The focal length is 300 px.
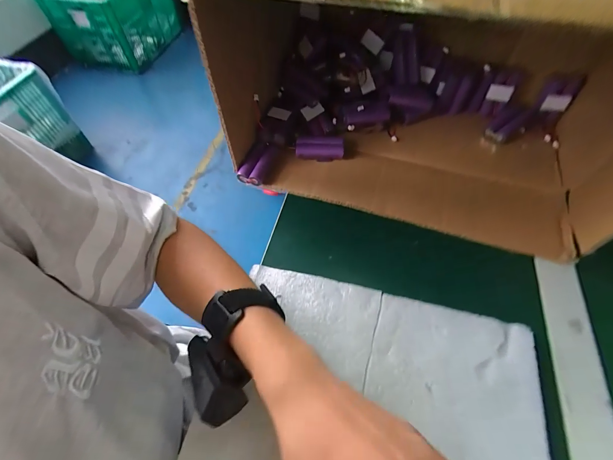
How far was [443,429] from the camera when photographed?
240 mm

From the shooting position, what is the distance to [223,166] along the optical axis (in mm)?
1438

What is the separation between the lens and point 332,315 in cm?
29.1

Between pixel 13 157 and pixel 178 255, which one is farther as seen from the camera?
pixel 178 255

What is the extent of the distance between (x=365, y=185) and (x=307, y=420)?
281mm

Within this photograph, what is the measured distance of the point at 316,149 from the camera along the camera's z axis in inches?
15.94

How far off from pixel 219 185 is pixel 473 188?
42.53 inches

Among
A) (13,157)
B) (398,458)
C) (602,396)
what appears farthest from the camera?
(602,396)

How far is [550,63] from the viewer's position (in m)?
0.38

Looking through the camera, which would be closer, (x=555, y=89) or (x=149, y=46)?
(x=555, y=89)

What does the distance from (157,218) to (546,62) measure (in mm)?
505

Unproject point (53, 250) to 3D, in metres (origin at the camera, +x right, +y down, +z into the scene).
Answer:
(-0.159, 0.013, 0.185)

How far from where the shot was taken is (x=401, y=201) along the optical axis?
15.45 inches

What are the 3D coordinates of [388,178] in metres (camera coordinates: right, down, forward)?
(0.109, -0.069, 0.392)

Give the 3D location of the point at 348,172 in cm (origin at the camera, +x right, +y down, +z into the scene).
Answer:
(5.6, -7.8, 39.7)

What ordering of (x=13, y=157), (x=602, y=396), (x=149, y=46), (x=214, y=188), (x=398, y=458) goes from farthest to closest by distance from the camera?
(x=149, y=46) → (x=214, y=188) → (x=602, y=396) → (x=13, y=157) → (x=398, y=458)

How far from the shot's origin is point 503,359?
10.62 inches

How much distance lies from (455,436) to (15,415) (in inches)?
11.35

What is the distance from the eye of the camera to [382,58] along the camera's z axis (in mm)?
438

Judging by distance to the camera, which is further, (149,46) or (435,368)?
(149,46)

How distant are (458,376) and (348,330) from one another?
10.3cm

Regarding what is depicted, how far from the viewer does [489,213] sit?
0.40 metres

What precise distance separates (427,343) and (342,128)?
0.30 meters
